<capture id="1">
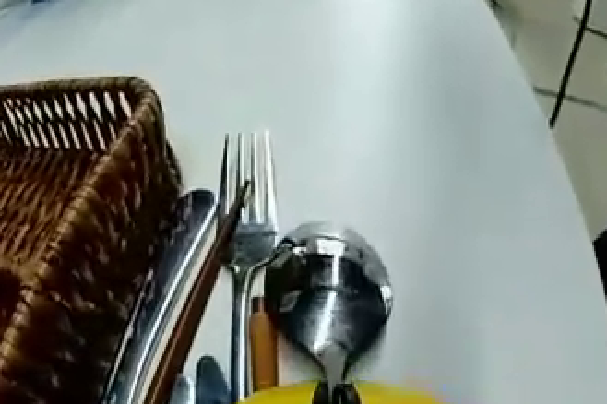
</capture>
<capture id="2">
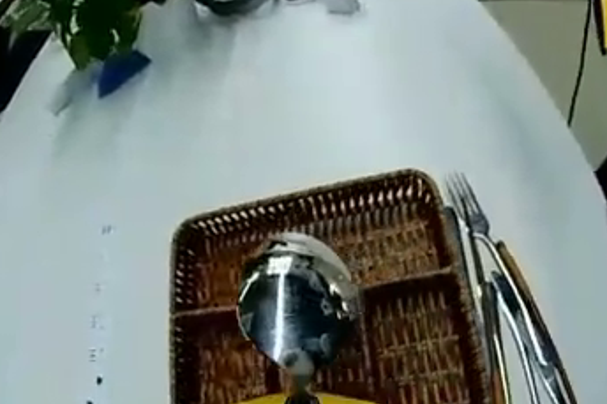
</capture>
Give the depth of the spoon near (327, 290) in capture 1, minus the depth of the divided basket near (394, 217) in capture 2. -21.5 centimeters.
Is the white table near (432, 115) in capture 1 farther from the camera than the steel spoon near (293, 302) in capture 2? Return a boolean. True
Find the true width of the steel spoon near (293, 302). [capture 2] 4.6 centimeters.
